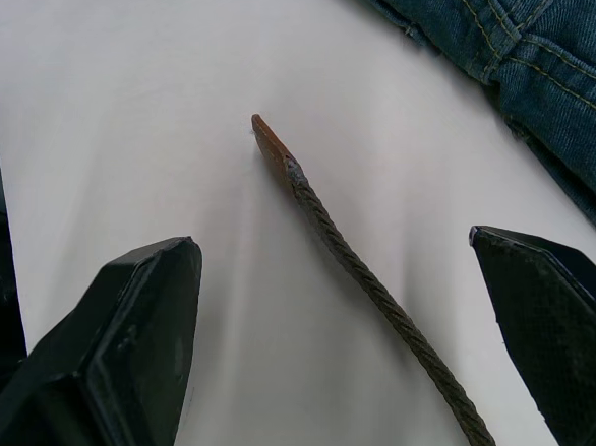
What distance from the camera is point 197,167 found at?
168 mm

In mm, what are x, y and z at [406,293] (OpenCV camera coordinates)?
(40, 26, 148)

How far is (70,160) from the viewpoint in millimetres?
175

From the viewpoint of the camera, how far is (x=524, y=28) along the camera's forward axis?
0.487ft

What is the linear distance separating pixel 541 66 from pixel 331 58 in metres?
0.087

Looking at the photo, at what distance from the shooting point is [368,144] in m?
0.172

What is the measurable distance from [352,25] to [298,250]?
114 mm

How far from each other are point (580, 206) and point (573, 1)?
76mm

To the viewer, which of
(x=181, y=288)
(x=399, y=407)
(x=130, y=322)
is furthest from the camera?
(x=399, y=407)

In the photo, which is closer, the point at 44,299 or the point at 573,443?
the point at 573,443

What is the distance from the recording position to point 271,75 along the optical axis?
7.14 inches

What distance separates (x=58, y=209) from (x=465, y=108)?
0.180m

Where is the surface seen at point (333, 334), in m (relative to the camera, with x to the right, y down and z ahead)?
(0.012, 0.040, 0.141)

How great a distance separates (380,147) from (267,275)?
73 millimetres

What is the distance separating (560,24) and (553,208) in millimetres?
69

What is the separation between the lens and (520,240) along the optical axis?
0.264ft

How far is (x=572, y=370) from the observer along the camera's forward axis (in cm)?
6.4

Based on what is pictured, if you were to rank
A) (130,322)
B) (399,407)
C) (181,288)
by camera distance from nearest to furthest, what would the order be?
(130,322)
(181,288)
(399,407)

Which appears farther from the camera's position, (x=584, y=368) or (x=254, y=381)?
(x=254, y=381)

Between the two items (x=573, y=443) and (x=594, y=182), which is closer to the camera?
(x=573, y=443)

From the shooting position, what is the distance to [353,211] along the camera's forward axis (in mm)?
161

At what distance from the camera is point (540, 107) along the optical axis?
0.153 m

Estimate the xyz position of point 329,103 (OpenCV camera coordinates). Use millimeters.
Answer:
(14, -53, 177)
